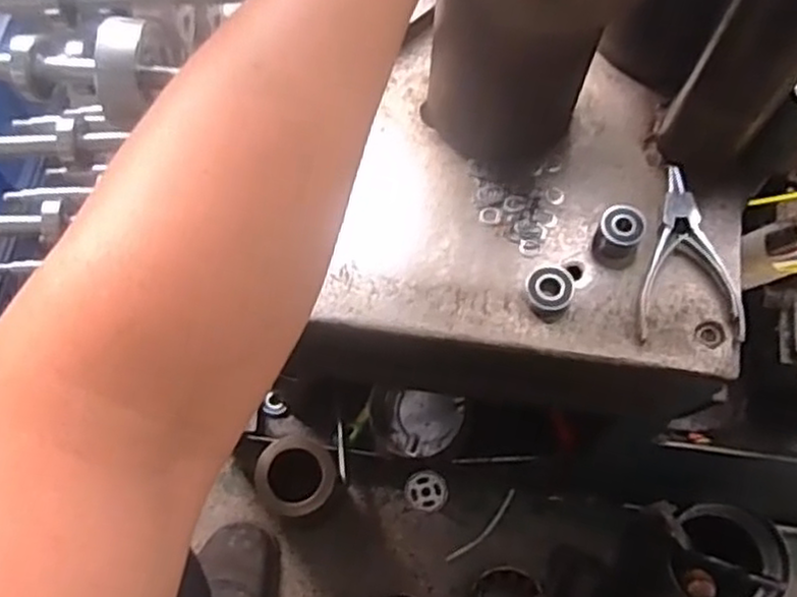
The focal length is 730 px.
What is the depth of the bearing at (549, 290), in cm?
52.1
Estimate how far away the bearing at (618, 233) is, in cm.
52.7
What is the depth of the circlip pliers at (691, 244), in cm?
52.2
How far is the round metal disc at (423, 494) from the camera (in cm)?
92.4
